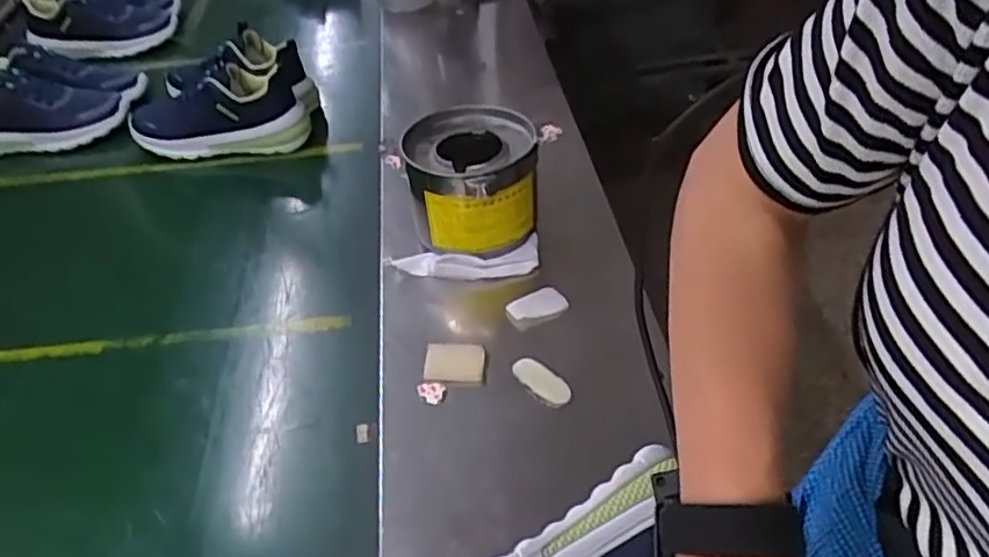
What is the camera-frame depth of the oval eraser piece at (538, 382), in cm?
63.8
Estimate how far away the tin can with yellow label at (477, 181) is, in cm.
76.1
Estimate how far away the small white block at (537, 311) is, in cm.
70.1
